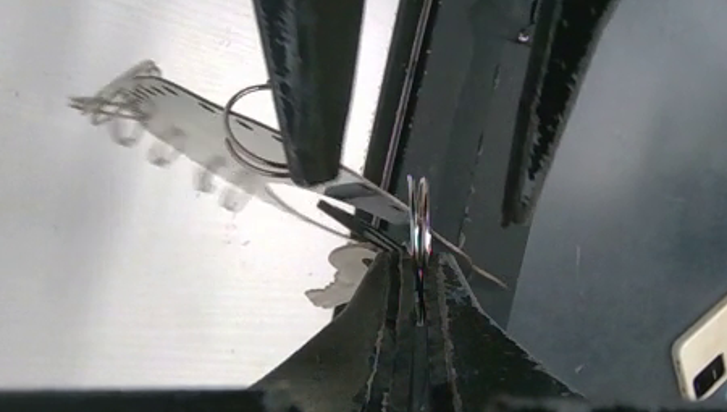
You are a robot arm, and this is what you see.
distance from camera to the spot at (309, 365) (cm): 9
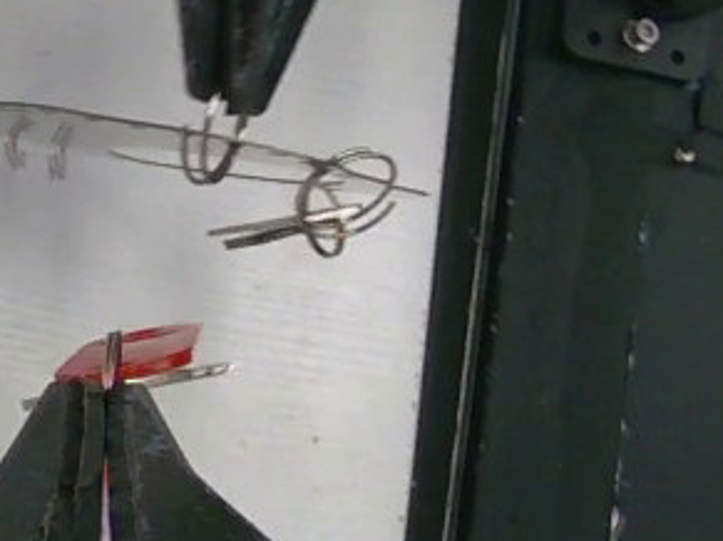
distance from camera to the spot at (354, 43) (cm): 45
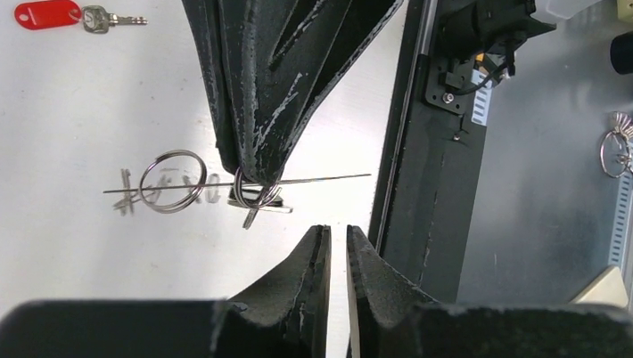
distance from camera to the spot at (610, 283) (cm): 62
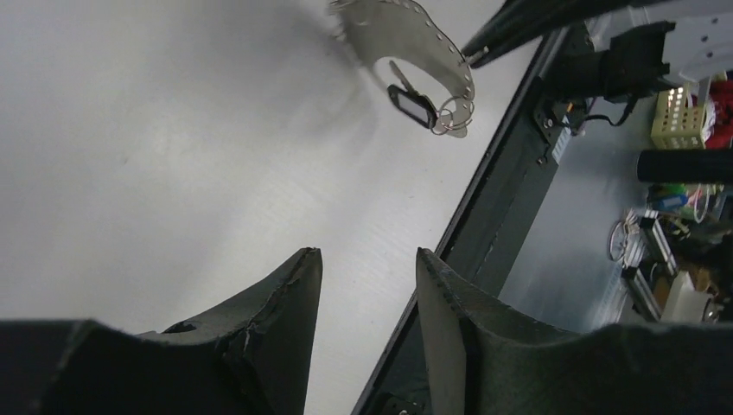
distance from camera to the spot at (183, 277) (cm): 29
